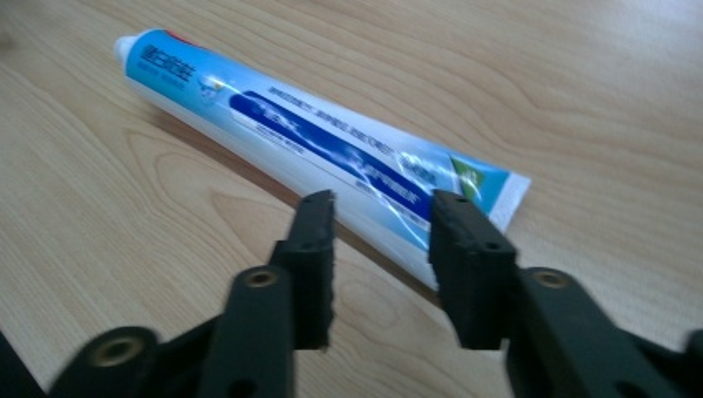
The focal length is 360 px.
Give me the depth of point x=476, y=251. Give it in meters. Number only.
0.073
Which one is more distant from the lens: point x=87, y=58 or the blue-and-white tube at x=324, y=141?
point x=87, y=58
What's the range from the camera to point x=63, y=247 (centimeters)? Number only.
17.2
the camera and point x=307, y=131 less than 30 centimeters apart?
Yes
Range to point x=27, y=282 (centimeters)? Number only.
16.7
